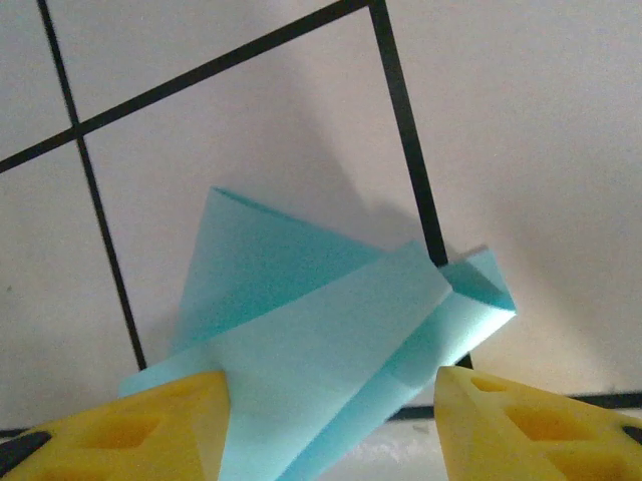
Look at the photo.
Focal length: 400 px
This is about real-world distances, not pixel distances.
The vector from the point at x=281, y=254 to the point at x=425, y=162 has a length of 4.4 cm.
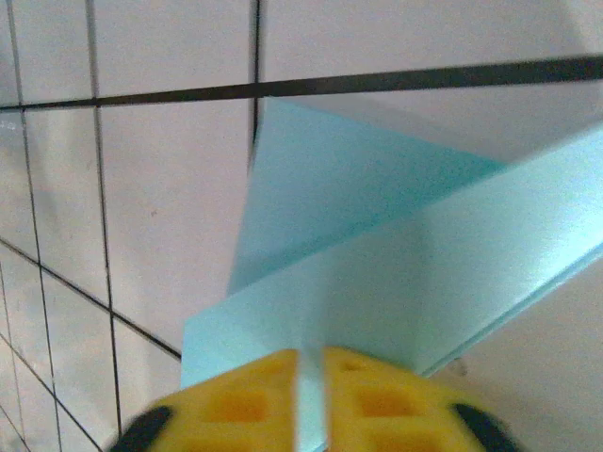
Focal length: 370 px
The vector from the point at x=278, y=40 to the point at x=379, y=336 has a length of 7.9 cm.
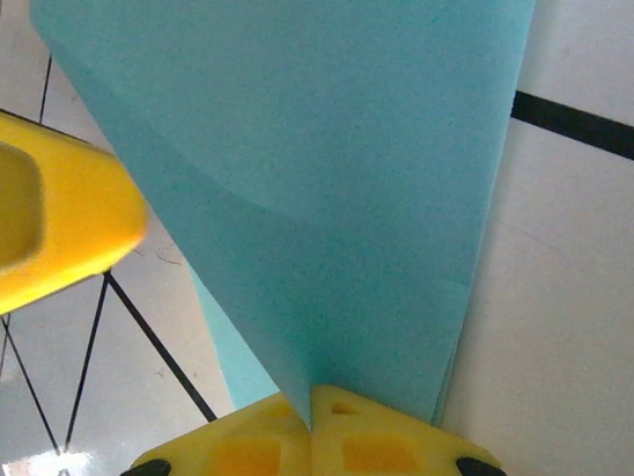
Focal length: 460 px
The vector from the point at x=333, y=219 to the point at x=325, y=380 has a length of 3.4 cm.
